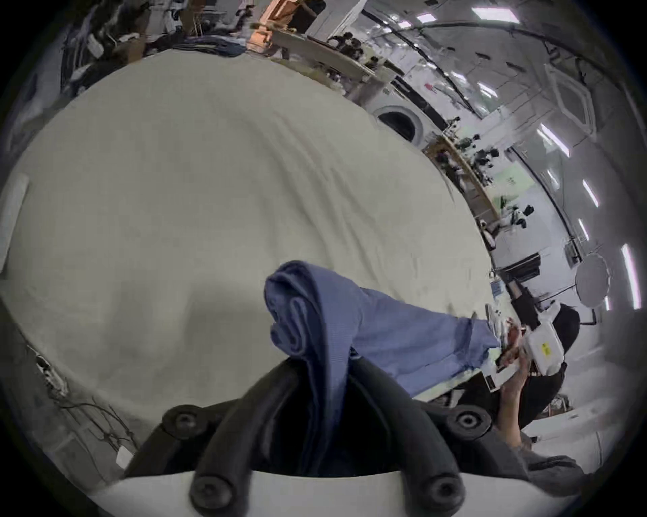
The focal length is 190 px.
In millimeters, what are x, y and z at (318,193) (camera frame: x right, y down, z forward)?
(-9, -107, 300)

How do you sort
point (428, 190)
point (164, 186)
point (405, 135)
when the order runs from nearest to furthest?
point (164, 186) < point (428, 190) < point (405, 135)

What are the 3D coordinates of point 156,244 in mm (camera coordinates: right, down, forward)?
(-174, -15, 149)

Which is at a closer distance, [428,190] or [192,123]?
[192,123]

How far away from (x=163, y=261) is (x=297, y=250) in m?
0.157

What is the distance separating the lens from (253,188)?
23.7 cm

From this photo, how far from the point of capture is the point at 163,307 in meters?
0.136

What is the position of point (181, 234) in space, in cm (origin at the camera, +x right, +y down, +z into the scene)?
(-15.3, -2.7, 16.9)

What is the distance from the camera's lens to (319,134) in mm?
385

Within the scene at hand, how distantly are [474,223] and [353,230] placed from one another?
1.227 metres

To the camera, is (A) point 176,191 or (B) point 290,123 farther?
(B) point 290,123

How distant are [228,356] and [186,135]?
0.312 m

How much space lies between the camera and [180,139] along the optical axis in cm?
19.8

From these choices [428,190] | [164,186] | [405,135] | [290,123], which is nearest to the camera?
[164,186]

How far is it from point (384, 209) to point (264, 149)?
0.271 meters

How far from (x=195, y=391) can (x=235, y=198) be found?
22.1 centimetres

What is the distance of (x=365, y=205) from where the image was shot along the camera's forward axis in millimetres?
360

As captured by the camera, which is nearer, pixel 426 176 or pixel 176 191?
pixel 176 191

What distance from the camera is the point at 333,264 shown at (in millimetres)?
261

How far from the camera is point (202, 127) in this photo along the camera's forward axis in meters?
0.225

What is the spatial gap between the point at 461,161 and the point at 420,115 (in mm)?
561

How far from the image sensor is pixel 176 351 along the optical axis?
0.422 ft

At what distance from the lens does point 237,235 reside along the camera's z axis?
204 millimetres
